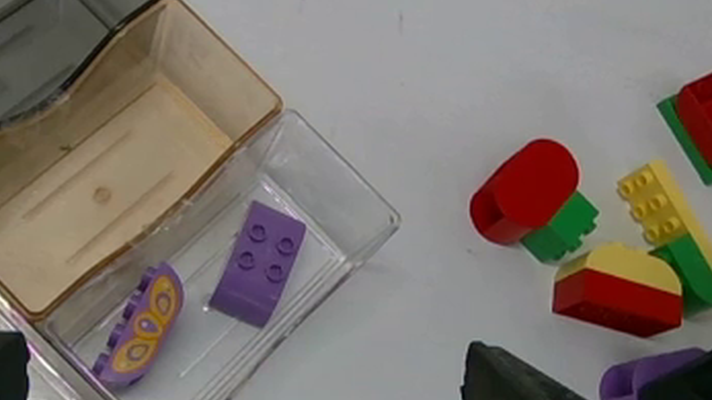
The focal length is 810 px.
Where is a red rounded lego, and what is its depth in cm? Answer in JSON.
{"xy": [520, 191], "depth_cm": 45.2}
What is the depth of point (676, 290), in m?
0.458
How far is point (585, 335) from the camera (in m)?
0.473
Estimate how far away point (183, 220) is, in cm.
39.6
